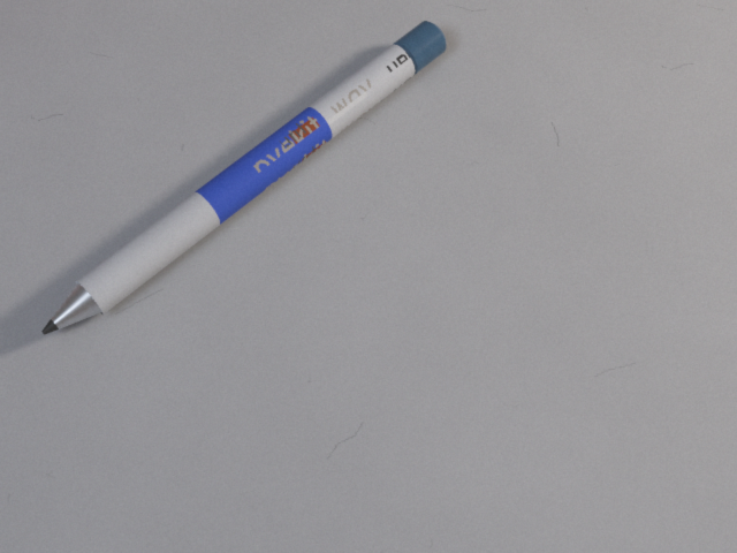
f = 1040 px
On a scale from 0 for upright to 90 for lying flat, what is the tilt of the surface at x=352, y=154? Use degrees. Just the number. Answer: 90
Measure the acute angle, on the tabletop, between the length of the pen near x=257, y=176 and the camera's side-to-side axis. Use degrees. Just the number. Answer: 44
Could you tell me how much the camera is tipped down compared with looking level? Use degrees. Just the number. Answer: 60
